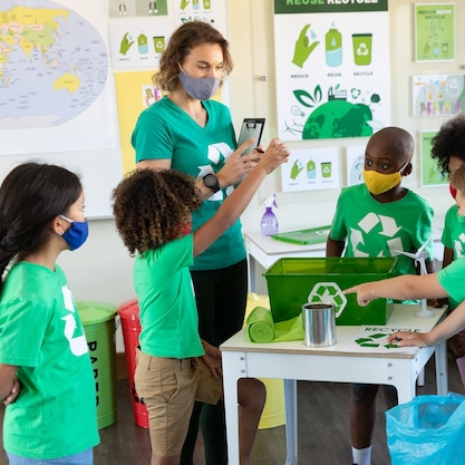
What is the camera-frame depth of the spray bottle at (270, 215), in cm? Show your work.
Edge pixels: (268, 196), (271, 235)
True span across the line of sight ≈ 18.6 cm
Span in the image = √((271 − 268)² + (235 − 196)²) = 39 px
Focal length ≈ 910 px
Depth = focal length × true span ÷ span in the image = 910 × 18.6 ÷ 39 = 434.0 cm
